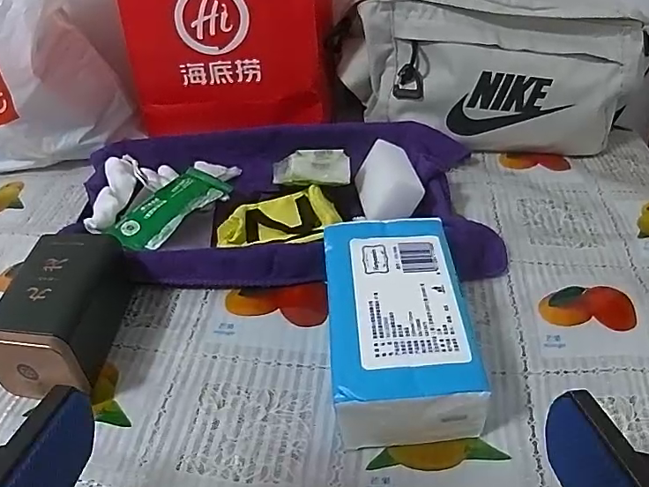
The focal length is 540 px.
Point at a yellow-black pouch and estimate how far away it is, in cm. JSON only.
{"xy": [275, 220], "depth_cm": 47.1}
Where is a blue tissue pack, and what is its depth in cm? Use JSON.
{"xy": [402, 325], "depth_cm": 31.8}
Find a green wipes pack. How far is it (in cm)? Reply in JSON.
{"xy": [167, 210], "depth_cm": 47.4}
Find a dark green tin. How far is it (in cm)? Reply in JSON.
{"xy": [55, 312], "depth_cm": 33.4}
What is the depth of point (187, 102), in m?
0.612
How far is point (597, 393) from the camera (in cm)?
32.8
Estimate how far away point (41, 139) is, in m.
0.577
